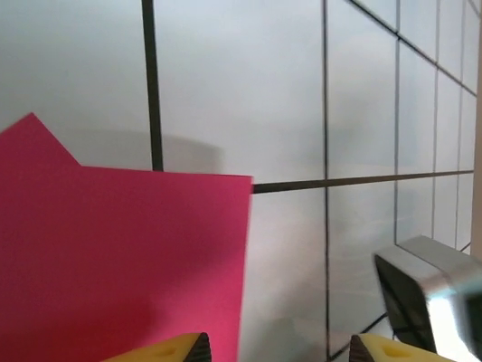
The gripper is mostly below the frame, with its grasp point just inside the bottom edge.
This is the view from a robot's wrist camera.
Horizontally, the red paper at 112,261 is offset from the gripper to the left.
